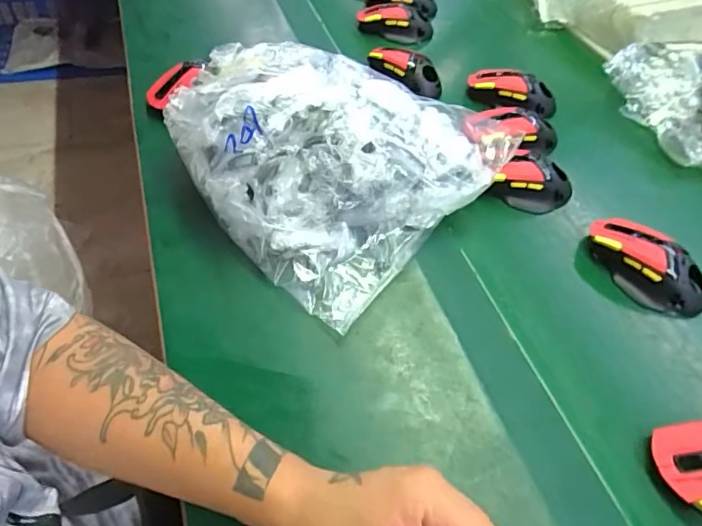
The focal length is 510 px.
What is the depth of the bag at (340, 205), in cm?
54.9
